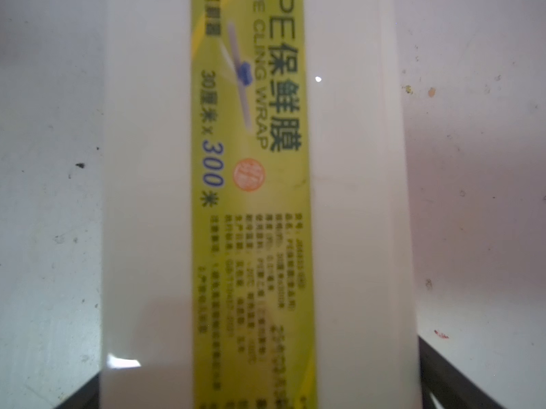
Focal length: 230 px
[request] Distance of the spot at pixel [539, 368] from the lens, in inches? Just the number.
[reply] 7.1
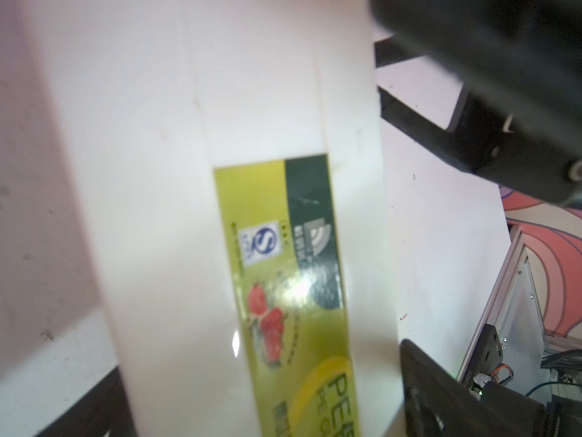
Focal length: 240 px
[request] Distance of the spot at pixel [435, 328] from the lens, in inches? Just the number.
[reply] 11.9
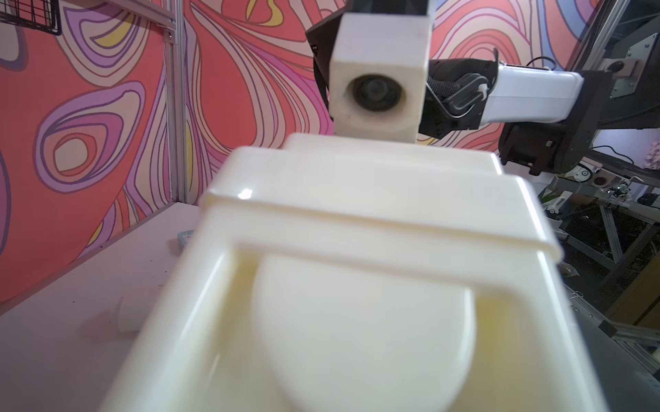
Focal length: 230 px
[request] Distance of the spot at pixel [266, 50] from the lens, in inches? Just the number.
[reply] 23.7
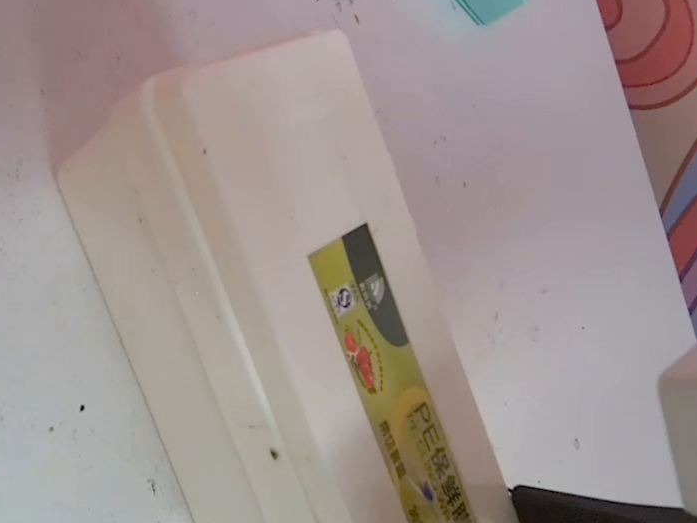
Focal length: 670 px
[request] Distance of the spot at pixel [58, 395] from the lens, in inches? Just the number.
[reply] 8.7
